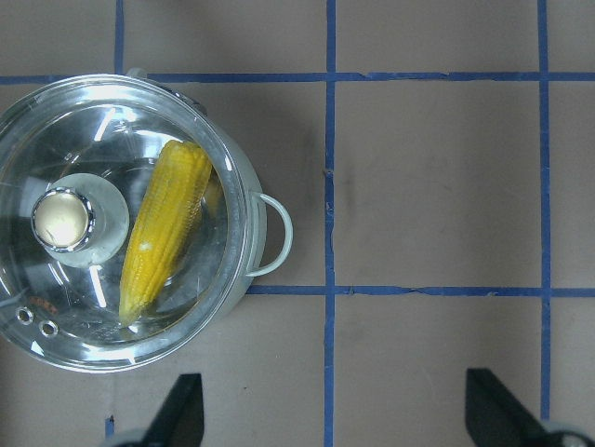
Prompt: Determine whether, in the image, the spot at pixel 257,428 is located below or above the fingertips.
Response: Below

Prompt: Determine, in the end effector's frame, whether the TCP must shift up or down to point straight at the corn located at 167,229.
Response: Up

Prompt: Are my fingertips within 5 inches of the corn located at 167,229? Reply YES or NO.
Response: NO

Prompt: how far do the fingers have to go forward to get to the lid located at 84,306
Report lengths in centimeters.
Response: 24.9 centimeters

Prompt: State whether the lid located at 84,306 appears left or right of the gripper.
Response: Left

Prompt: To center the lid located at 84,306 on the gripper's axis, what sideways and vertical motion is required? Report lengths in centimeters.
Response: Left 21.9 centimeters, down 5.0 centimeters

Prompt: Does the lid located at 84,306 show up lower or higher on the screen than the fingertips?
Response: Higher

